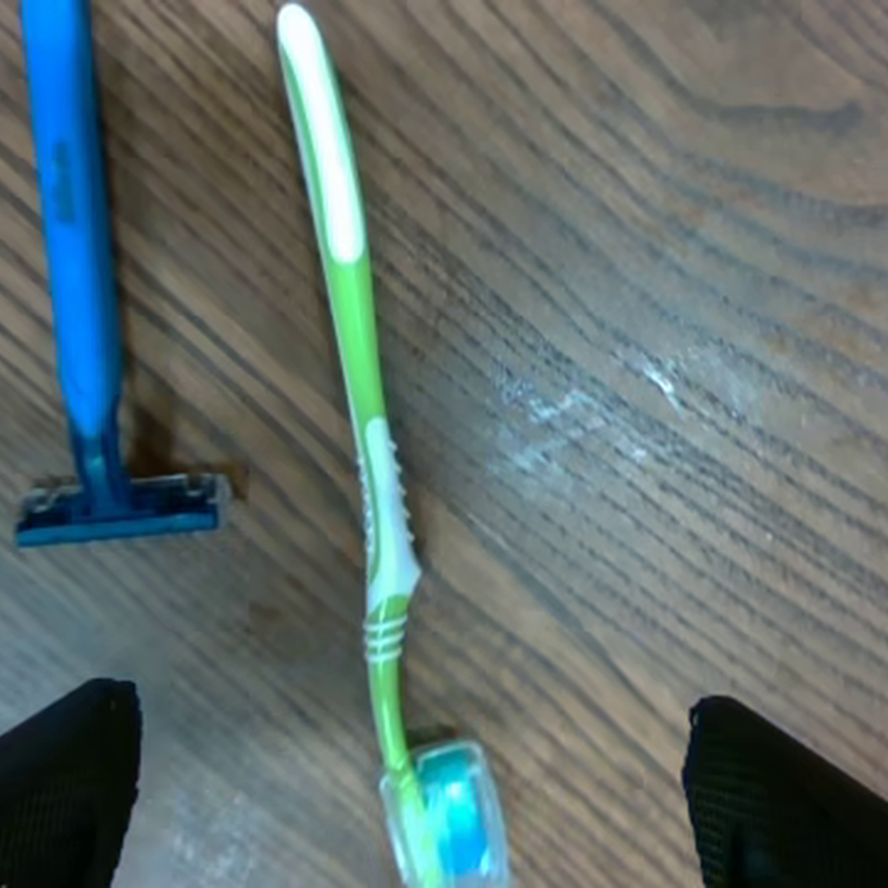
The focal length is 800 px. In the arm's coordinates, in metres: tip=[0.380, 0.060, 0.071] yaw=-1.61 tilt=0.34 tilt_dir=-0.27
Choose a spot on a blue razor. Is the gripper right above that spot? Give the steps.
Blue razor: pixel (102, 506)
Going straight down, the gripper lands at: (377, 569)
Gap right in the picture ≈ -0.054 m
Gap up in the picture ≈ 0.013 m
Picture right, in the arm's axes = (cos(yaw), sin(yaw)) = (cos(-1.61), sin(-1.61)) = (-0.039, -0.999)
Picture up, in the arm's axes = (-sin(yaw), cos(yaw)) = (0.999, -0.039)
Move = gap right × picture right + gap up × picture up = -0.054 × (-0.039, -0.999) + 0.013 × (0.999, -0.039) = (0.015, 0.053) m
Goal = tip + move = (0.380, 0.060) + (0.015, 0.053) = (0.395, 0.113) m
Distance to move = √(0.015² + 0.053²) = 0.055 m
Lined up (within 0.02 m)? 0.055 ≥ 0.02, so no
